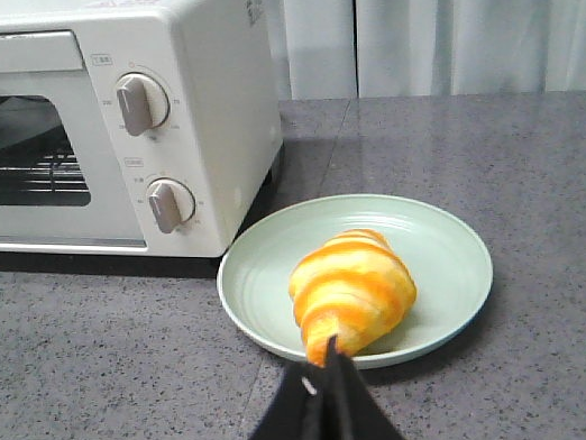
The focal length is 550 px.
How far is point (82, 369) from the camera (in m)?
0.38
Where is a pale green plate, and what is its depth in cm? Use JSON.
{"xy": [455, 248], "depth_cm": 42.5}
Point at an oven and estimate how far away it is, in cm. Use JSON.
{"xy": [102, 120], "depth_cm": 37.1}
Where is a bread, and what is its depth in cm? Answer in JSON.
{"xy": [350, 293], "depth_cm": 32.7}
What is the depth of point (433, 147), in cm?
60.5
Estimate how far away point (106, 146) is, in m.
0.38
